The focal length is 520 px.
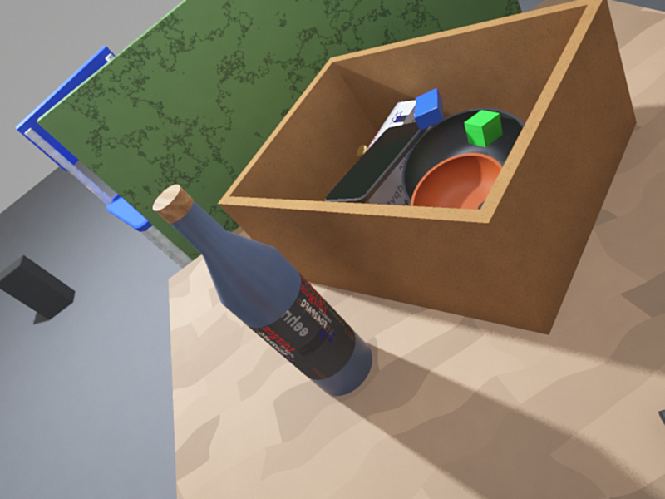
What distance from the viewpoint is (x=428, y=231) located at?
47.2 cm

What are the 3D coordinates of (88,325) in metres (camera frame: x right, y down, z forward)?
(-1.152, 0.359, 2.479)

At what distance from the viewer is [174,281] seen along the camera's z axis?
991 millimetres

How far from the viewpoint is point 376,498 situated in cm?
50.3

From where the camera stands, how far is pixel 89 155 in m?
1.02

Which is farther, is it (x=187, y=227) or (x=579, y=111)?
(x=579, y=111)

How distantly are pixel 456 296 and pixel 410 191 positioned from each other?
0.14 meters

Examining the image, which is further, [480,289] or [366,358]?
[366,358]

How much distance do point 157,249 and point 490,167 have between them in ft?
7.55

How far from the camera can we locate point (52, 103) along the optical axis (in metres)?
1.79

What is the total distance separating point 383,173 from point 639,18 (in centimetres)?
47.1

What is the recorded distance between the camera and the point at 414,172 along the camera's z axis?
2.064 feet

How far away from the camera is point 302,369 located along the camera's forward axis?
574 mm

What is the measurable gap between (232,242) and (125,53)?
2.107 ft

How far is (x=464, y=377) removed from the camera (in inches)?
21.01

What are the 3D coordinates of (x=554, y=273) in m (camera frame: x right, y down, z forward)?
(0.214, 0.023, 0.507)

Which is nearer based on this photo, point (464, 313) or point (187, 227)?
point (187, 227)

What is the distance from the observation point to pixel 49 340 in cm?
260.7

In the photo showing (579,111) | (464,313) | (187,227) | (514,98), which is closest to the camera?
(187,227)

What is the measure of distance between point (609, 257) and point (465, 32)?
31.1 cm

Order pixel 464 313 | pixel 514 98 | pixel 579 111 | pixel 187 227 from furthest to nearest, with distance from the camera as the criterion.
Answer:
pixel 514 98 → pixel 464 313 → pixel 579 111 → pixel 187 227

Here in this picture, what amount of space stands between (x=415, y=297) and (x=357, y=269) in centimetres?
7.6

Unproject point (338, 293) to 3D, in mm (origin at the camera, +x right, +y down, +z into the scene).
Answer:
(9, 60, 719)
